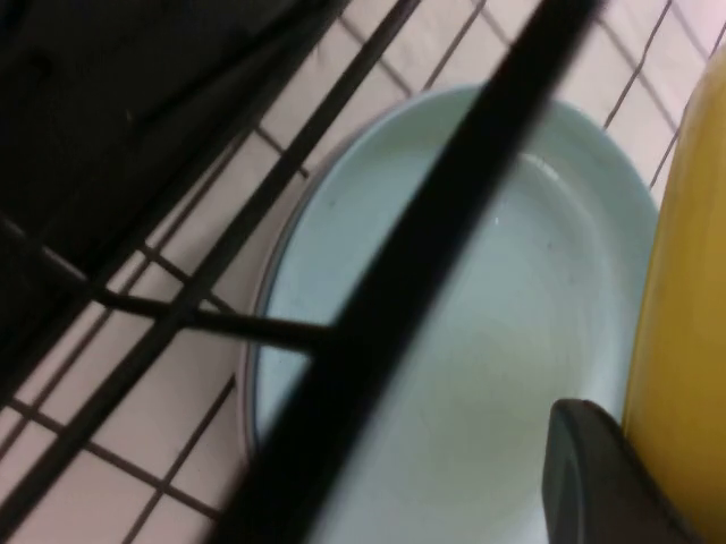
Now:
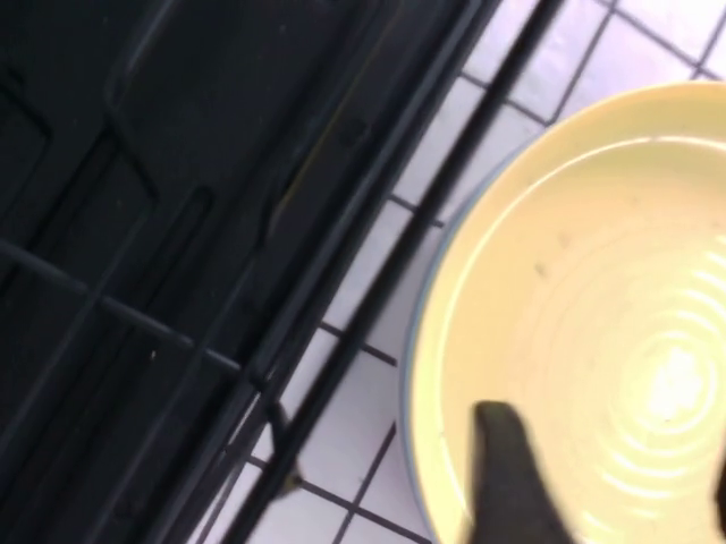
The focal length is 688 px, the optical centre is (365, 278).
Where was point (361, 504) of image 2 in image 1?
[172, 482]
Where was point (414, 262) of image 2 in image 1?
[273, 210]
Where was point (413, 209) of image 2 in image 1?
[282, 153]
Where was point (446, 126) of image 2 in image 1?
[323, 72]
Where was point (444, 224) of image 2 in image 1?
[309, 174]
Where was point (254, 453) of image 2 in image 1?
[49, 410]
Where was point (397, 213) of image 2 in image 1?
[262, 151]
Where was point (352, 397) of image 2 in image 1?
[182, 352]
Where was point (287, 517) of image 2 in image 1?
[81, 493]
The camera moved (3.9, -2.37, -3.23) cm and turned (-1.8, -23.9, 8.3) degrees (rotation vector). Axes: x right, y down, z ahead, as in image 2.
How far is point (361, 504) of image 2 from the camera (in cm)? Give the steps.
Same point in image 1: (172, 482)
Lens distortion: small
Without the rotation = (172, 482) rotated by (1.8, 23.9, -8.3) degrees = (493, 459)
Shift in x = 493 - 361 = 132 px
Pixels from centre = 493 - 365 = 128 px
Depth = (focal length * move right - pixels from centre * move ahead) / shift = (688 * 3.9 - 128 * (-3.23)) / 132 = (2683.2 - (-413.44)) / 132 = 3096.64 / 132 = 23.5 cm
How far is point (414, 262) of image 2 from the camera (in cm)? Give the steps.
Same point in image 1: (273, 210)
Lens distortion: small
Without the rotation = (273, 210) rotated by (1.8, 23.9, -8.3) degrees = (554, 179)
Shift in x = 554 - 414 = 140 px
Pixels from centre = 554 - 365 = 189 px
Depth = (focal length * move right - pixels from centre * move ahead) / shift = (688 * 3.9 - 189 * (-3.23)) / 140 = (2683.2 - (-610.47)) / 140 = 3293.67 / 140 = 23.5 cm
